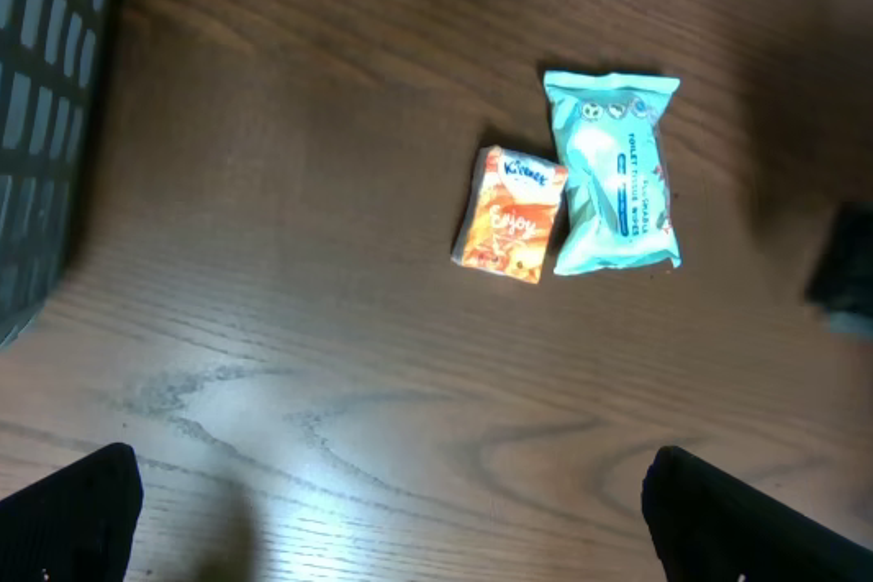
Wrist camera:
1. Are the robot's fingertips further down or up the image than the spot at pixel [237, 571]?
up
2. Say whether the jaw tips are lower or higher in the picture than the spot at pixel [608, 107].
lower
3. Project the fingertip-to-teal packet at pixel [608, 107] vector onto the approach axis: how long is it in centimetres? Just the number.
25.5
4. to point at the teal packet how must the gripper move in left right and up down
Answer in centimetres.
12.8 right; 3.1 up
